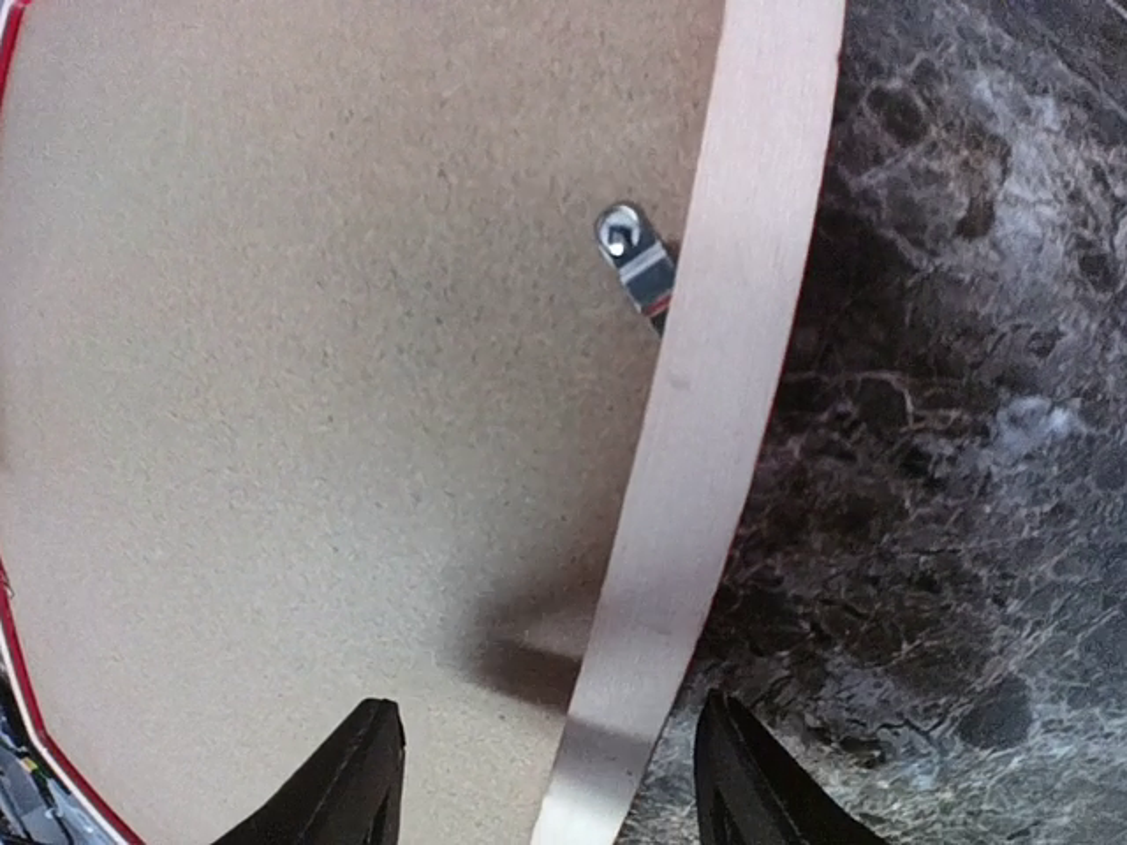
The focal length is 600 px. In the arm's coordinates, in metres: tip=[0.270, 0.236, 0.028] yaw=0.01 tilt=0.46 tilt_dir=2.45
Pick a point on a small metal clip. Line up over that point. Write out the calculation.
Small metal clip: at (631, 247)
Going straight down, the gripper lands at: (550, 729)
Offset right in the image ~ 0.010 m
Offset up in the image ~ 0.079 m
Image right, in the arm's axes = (cos(yaw), sin(yaw)) = (cos(0.01), sin(0.01)) = (1.000, 0.010)
Image up, in the arm's axes = (-sin(yaw), cos(yaw)) = (-0.010, 1.000)
Move = offset right * image right + offset up * image up = 0.010 * (1.000, 0.010) + 0.079 * (-0.010, 1.000) = (0.009, 0.079) m
Target = tip + move = (0.270, 0.236) + (0.009, 0.079) = (0.279, 0.315) m
Distance to move = sqrt(0.009**2 + 0.079**2) = 0.080 m
Lined up before the move (within 0.02 m)? 0.080 >= 0.02, so no
